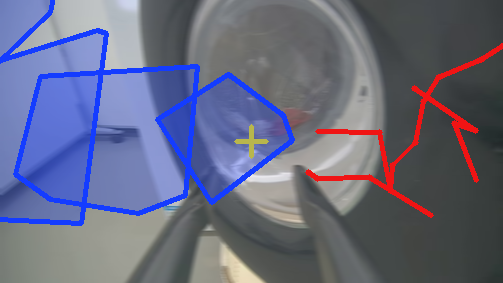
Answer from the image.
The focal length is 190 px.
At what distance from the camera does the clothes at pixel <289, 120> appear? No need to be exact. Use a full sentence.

The z-distance from the camera to the clothes at pixel <289, 120> is 440 millimetres.

